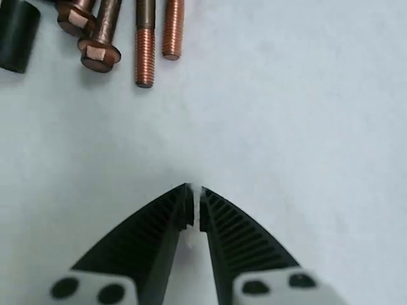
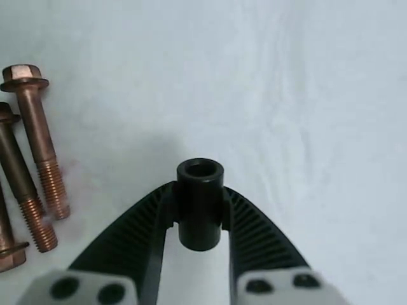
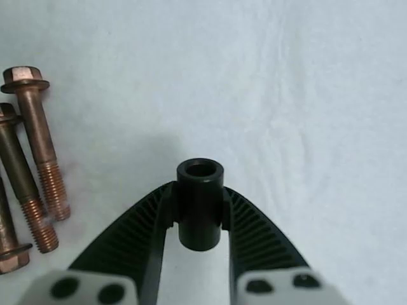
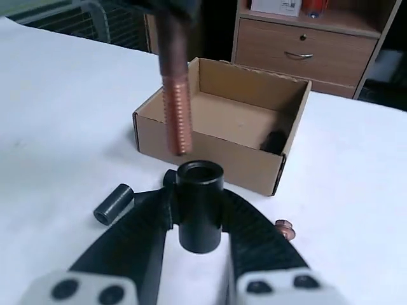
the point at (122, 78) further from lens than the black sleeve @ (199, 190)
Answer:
yes
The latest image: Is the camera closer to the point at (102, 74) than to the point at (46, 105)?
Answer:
no
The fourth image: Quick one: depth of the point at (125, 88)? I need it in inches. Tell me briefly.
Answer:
Looks like 17 inches.
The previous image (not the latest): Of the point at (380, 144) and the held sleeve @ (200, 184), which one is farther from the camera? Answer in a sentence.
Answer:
It's the point at (380, 144).
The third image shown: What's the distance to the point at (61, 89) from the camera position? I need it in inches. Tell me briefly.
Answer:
Around 6 inches.
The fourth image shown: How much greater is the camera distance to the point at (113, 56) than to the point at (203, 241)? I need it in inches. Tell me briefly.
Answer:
15 inches, approximately.
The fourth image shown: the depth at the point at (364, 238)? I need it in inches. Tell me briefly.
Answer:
10 inches, roughly.
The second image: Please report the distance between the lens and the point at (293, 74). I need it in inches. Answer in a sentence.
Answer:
It's about 6 inches away.
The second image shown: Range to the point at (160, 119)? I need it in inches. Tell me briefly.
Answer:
About 6 inches.
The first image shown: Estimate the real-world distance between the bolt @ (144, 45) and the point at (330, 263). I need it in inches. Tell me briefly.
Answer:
About 6 inches.
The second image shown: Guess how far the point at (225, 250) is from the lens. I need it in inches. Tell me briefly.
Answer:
Somewhere near 6 inches.
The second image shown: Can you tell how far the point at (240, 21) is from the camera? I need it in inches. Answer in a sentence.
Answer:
The point at (240, 21) sits about 6 inches away.
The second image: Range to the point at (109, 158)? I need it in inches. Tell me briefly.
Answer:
Maybe 6 inches.
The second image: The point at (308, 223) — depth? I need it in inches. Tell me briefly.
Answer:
6 inches or so.
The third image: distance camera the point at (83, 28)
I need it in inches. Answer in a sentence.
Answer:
The point at (83, 28) sits about 6 inches away.
